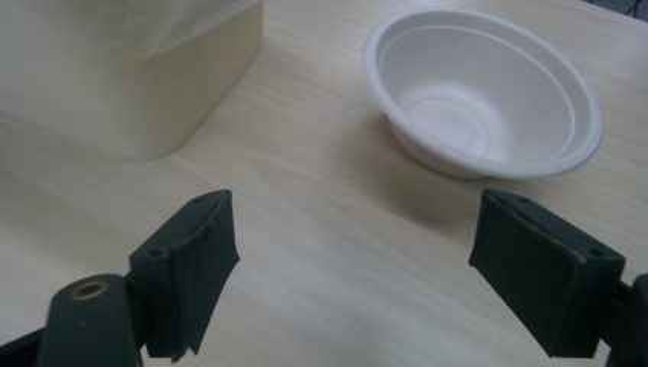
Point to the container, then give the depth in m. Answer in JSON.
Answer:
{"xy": [121, 69], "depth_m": 0.130}

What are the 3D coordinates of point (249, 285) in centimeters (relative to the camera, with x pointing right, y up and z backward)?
(-3.4, -4.7, -15.4)

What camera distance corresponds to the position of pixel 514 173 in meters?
0.154

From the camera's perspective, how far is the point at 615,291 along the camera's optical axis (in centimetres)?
6.5

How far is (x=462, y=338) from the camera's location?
15.4 centimetres

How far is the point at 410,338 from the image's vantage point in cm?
15.1

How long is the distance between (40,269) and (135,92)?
0.089 m

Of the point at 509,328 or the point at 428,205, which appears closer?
the point at 509,328

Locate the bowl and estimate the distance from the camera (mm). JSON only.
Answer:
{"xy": [489, 92], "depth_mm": 236}

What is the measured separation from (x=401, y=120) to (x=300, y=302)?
97 mm

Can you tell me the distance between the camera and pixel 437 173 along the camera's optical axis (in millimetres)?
201

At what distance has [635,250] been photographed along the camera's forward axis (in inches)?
7.54

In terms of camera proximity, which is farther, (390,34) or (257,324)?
(390,34)

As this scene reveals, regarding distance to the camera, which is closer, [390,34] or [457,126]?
[390,34]

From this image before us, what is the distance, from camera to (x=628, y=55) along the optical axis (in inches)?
11.77

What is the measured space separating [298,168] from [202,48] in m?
0.079

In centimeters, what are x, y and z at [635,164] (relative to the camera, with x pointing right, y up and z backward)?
(21.5, 1.3, -22.8)

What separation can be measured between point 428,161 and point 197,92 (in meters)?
0.135

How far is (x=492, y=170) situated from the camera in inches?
6.08
